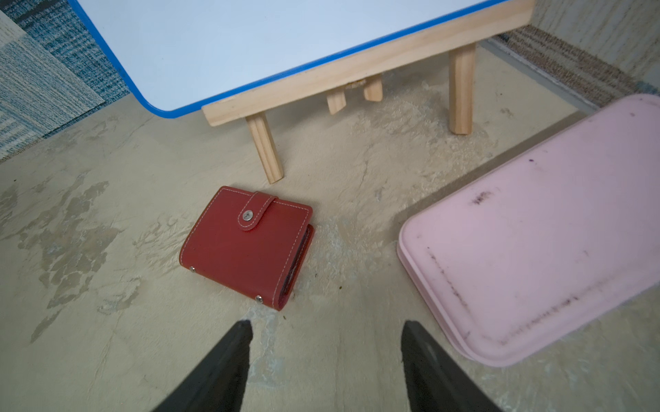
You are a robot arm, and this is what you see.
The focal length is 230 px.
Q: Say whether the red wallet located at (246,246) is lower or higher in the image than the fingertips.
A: Higher
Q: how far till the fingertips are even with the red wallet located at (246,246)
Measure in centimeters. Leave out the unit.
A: 10
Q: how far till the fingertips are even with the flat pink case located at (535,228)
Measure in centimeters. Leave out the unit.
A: 6
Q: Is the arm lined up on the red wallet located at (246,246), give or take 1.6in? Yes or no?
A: No
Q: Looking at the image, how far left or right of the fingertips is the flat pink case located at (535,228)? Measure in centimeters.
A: right 13
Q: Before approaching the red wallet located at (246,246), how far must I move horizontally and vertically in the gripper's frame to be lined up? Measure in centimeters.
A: left 7; down 3
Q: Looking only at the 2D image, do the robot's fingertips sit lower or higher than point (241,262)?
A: Lower
